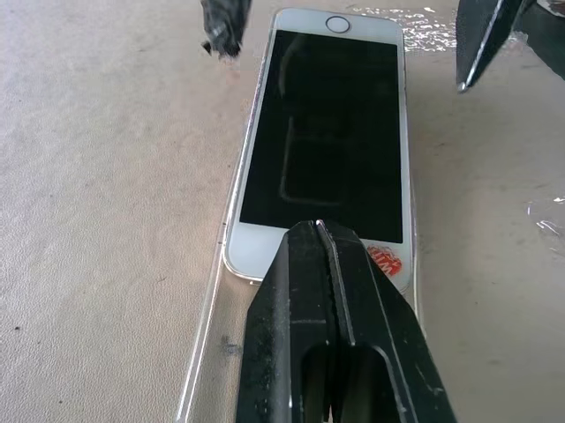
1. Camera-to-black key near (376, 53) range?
Not found.
